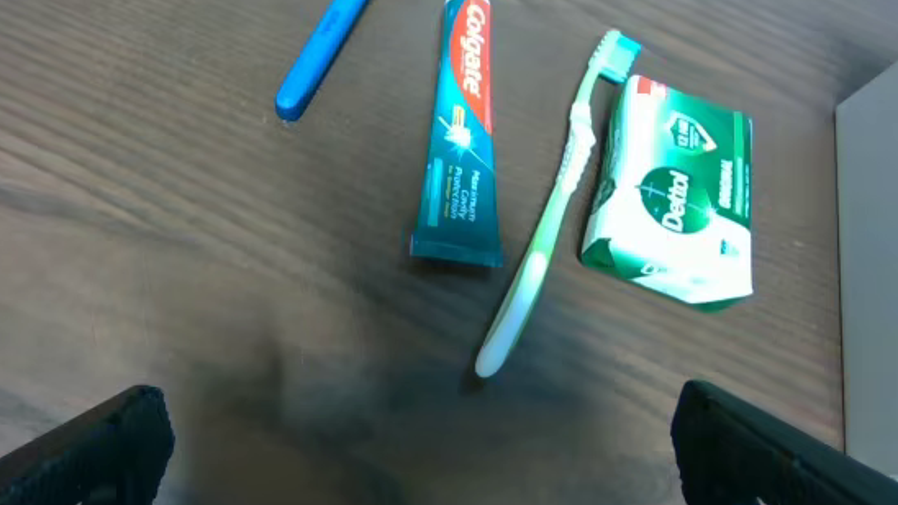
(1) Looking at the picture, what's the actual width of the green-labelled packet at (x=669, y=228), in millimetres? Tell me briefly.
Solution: Measured across, the green-labelled packet at (x=669, y=228) comes to 54 mm.
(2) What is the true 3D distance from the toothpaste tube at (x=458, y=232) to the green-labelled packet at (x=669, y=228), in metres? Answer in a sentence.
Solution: In the real scene, the toothpaste tube at (x=458, y=232) and the green-labelled packet at (x=669, y=228) are separated by 0.074 m, point to point.
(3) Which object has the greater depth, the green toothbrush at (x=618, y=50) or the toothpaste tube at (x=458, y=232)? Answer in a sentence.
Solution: Of the two, the green toothbrush at (x=618, y=50) and the toothpaste tube at (x=458, y=232), the farther is the green toothbrush.
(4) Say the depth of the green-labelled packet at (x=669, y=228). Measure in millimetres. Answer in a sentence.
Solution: The distance from the camera to the green-labelled packet at (x=669, y=228) is 187 mm.
